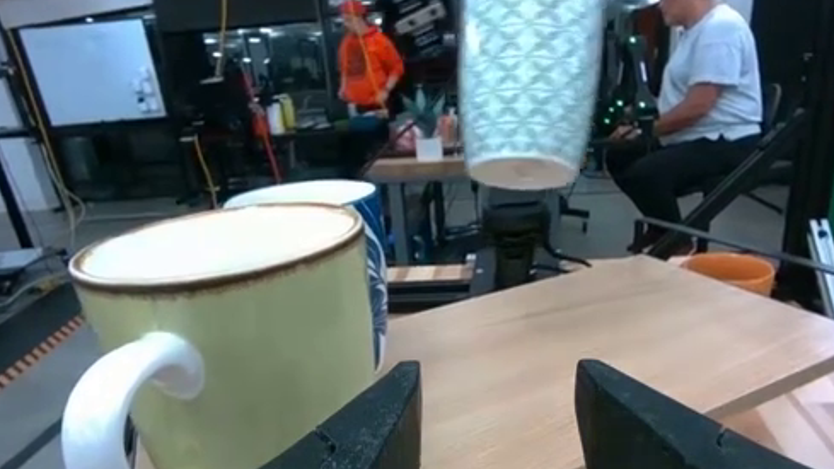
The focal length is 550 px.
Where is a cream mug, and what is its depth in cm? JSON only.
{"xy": [222, 292], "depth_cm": 15.3}
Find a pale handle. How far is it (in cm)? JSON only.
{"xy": [161, 358], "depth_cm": 14.6}
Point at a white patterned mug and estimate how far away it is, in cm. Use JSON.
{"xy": [532, 17], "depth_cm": 33.5}
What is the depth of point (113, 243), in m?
0.185
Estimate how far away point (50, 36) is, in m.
3.612
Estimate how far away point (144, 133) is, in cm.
397.4
